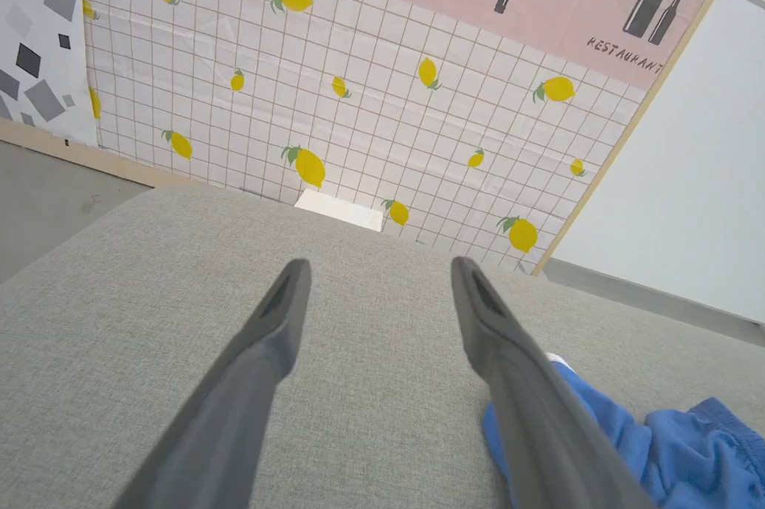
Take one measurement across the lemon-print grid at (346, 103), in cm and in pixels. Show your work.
Actual size ≈ 121.8 cm
Edges: (88, 29), (594, 174)
Apparent size = √((594 - 88)² + (174 - 29)²) = 526 px
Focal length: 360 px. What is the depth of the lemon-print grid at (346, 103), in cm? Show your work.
Depth = focal length × actual size / apparent size = 360 × 121.8 / 526 = 83.4 cm
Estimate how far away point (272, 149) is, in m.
0.898
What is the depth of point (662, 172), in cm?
99.5
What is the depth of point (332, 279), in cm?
33.5
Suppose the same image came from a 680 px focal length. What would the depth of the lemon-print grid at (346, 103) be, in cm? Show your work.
Depth = focal length × actual size / apparent size = 680 × 121.8 / 526 = 157.5 cm
